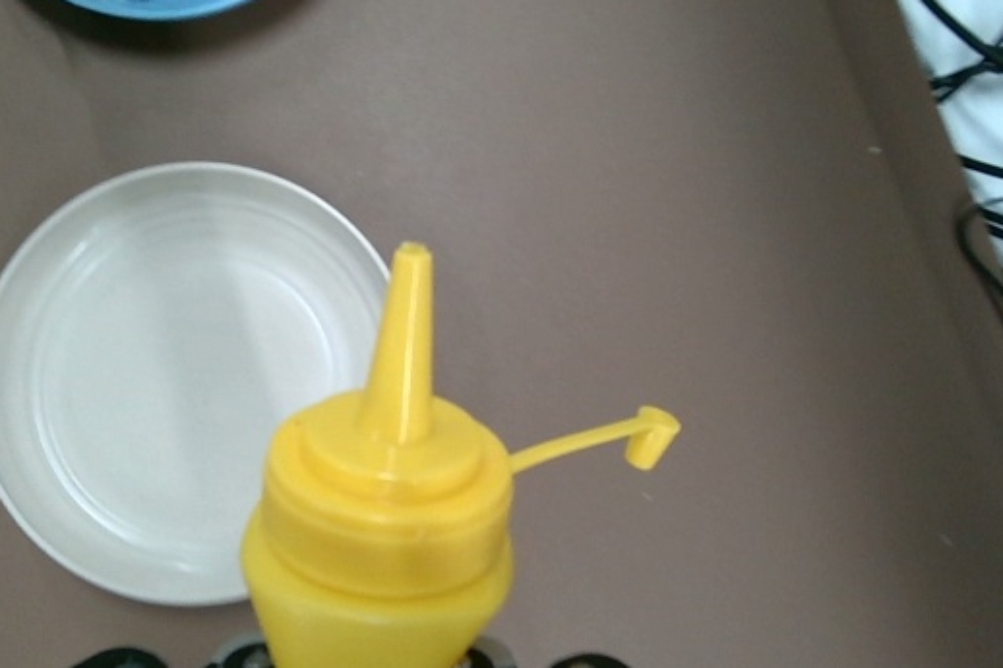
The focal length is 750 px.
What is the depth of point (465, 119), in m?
0.39
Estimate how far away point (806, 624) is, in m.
0.37
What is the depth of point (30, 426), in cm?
34.6
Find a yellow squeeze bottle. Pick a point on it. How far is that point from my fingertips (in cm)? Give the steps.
Where the fingertips would meet: pixel (382, 609), depth ≈ 16.4 cm
Yellow squeeze bottle: pixel (378, 548), depth ≈ 9.8 cm
Ahead = object depth - fingertip depth = 9.8 - 16.4 = -6.6 cm
Right of the fingertips ≈ 0.4 cm
Down from the fingertips ≈ -3.2 cm
Total distance = √(ahead² + right² + down²) = √((-6.6)² + 0.4² + (-3.2)²) = 7.3 cm
